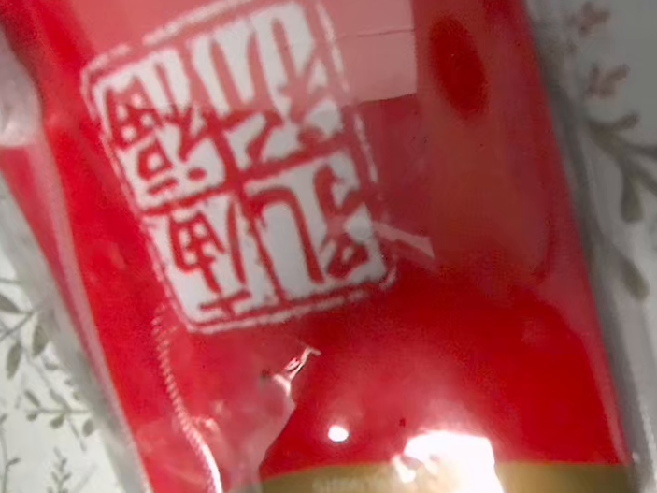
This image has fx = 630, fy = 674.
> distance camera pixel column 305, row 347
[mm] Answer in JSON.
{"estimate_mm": 88}
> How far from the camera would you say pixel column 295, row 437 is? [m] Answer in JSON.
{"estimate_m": 0.093}
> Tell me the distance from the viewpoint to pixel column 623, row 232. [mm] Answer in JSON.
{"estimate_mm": 75}
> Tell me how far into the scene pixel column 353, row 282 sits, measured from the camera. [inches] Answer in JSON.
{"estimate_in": 3.2}
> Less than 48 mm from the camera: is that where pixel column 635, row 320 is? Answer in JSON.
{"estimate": false}
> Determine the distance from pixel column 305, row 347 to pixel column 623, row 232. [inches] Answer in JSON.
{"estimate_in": 1.8}
